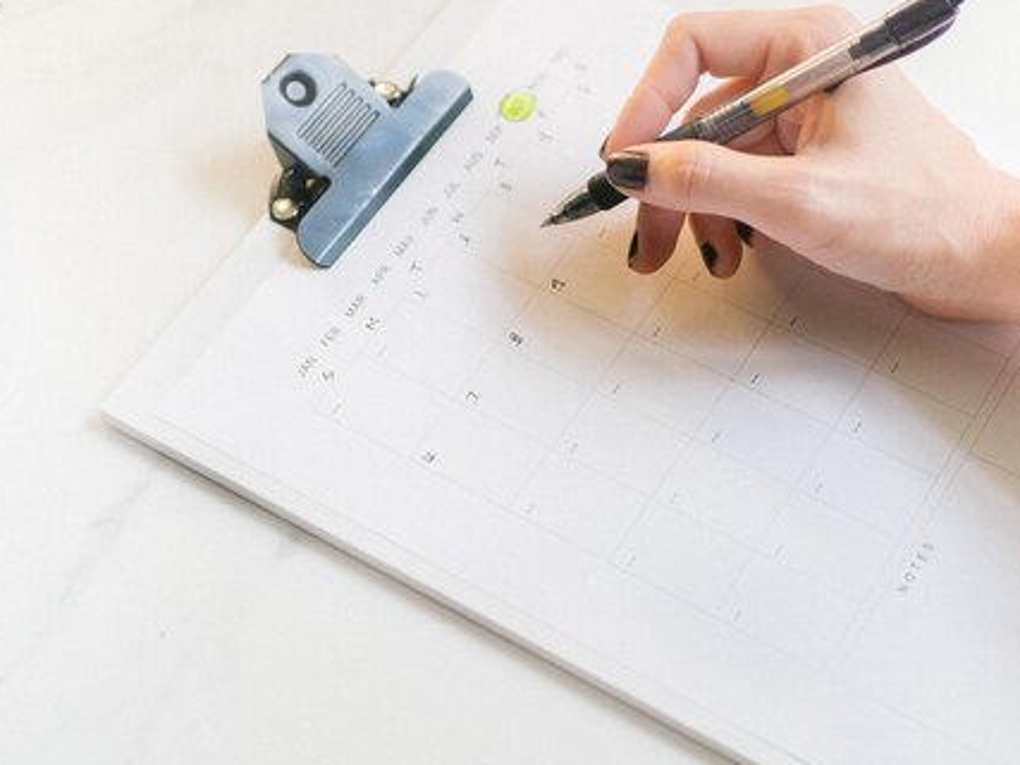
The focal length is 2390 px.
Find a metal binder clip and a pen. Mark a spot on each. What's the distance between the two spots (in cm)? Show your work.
Metal binder clip: at (347, 144), depth ≈ 70.8 cm
Pen: at (794, 87), depth ≈ 66.7 cm
Gap in the image plane ≈ 12.7 cm
Depth gap = 70.8 - 66.7 = 4.1 cm
Total distance = √(gap in the image plane² + depth gap²) = √(12.7² + 4.1²) = 13.3 cm
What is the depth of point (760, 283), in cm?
69.5
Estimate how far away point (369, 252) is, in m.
0.697
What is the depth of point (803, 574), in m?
0.643
